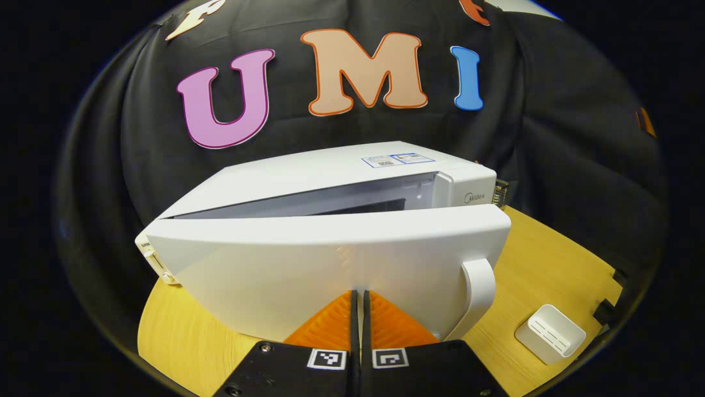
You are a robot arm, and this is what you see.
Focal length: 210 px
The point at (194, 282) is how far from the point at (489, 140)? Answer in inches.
The distance is about 36.2 inches.
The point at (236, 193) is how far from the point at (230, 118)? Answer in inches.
The distance is about 15.8 inches.
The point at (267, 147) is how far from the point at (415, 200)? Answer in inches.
The distance is about 17.3 inches.
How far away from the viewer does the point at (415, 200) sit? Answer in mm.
Its depth is about 213 millimetres.
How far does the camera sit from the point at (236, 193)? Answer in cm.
Roughly 19.1 centimetres.
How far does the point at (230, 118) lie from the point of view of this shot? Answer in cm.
Depth: 44.0 centimetres.
